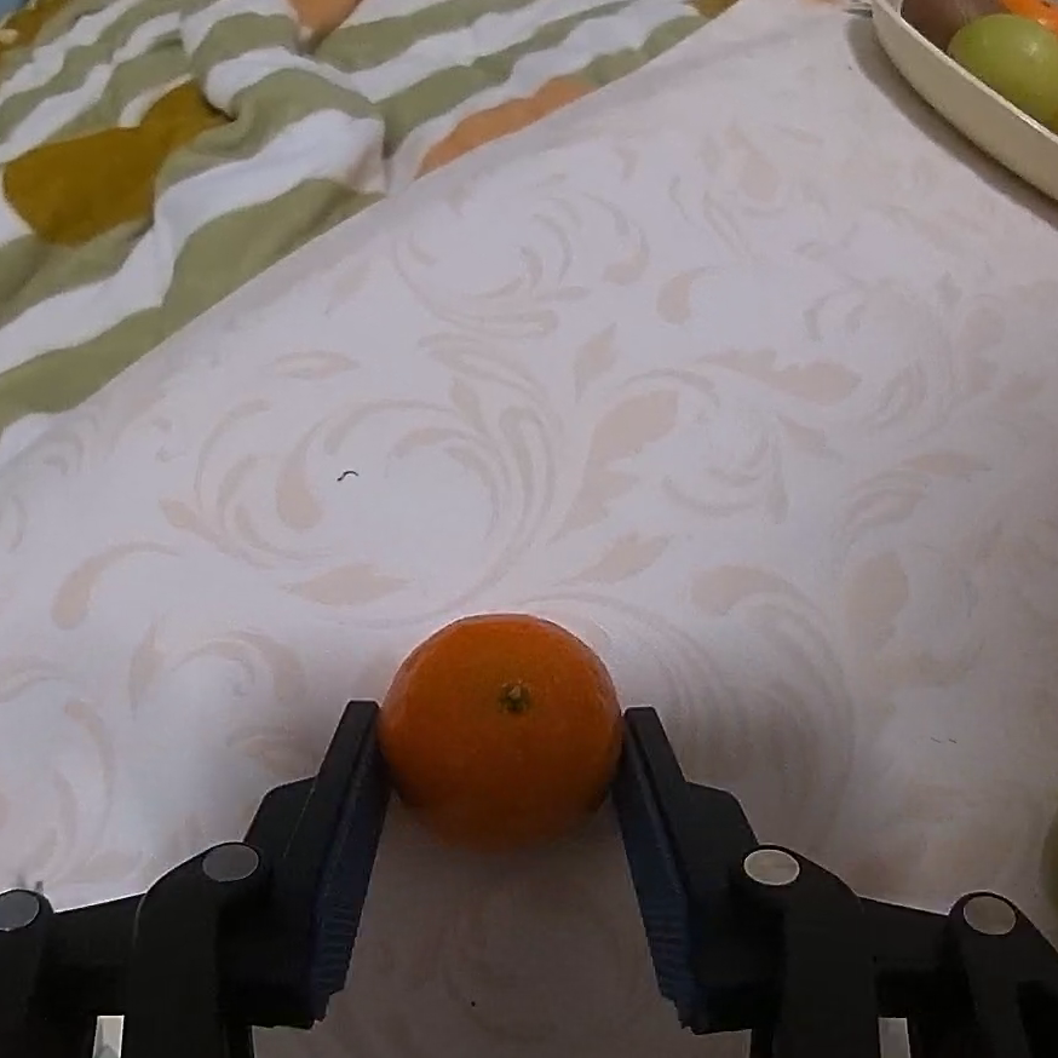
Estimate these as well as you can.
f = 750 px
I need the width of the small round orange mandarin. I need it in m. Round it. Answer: about 0.04 m
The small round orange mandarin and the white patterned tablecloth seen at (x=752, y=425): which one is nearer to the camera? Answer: the small round orange mandarin
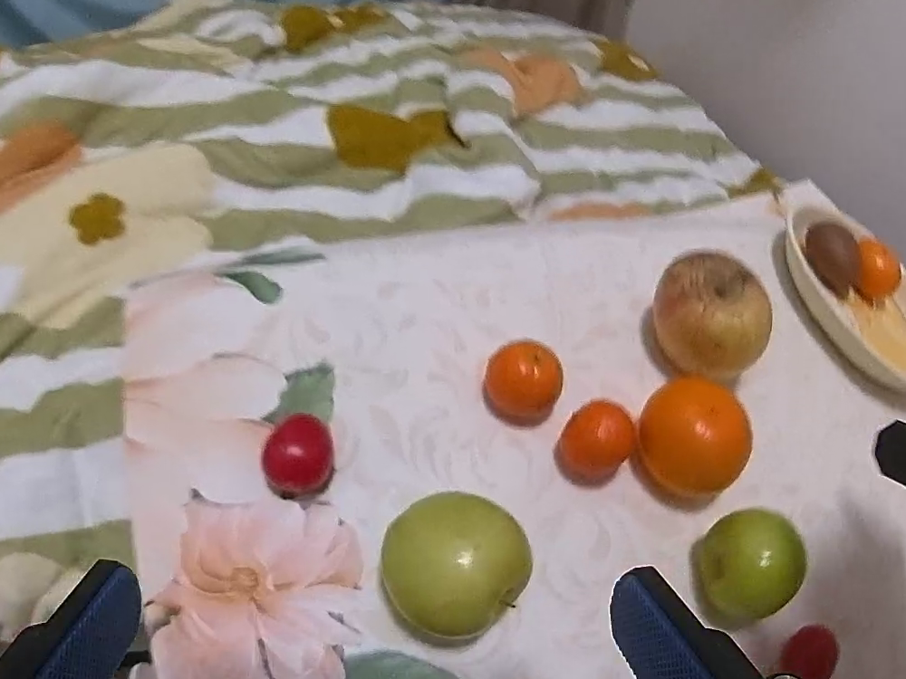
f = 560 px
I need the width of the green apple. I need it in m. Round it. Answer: about 0.06 m
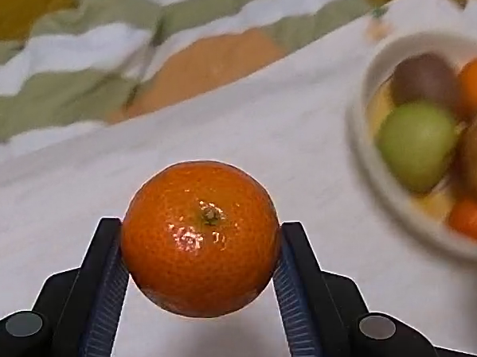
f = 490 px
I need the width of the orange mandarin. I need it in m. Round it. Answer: about 0.03 m
